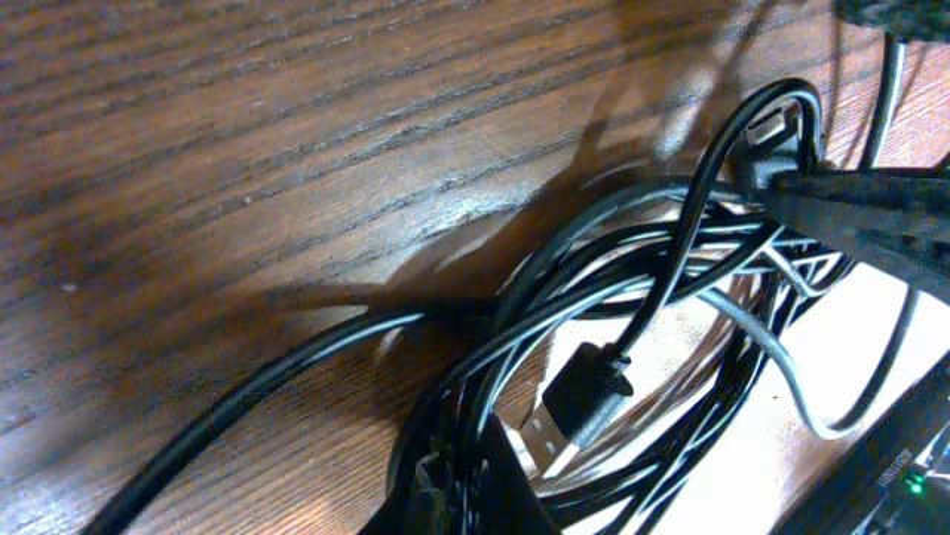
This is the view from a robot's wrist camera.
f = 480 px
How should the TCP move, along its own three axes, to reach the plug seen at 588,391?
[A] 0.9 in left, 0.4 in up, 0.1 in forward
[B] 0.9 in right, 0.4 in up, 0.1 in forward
B
